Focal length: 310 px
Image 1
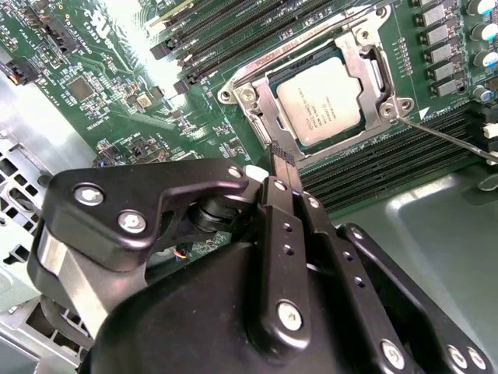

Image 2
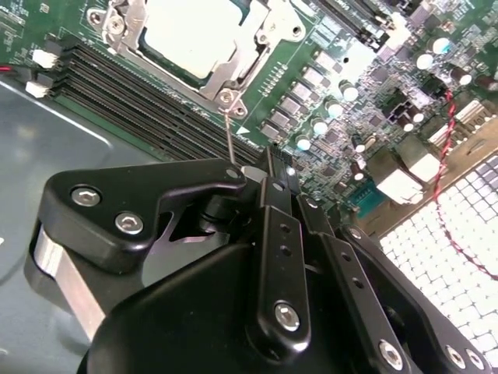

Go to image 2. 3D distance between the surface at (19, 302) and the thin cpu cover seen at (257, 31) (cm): 16.1
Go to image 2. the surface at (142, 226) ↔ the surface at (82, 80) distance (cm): 15.0
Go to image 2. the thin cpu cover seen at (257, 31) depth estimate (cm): 16.0
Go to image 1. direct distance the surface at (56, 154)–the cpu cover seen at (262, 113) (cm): 15.2
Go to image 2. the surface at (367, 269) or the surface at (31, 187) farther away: surface at (31, 187)
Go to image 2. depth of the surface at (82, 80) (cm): 18.3
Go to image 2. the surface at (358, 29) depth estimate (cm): 15.8
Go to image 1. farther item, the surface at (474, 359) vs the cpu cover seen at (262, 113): cpu cover seen at (262, 113)
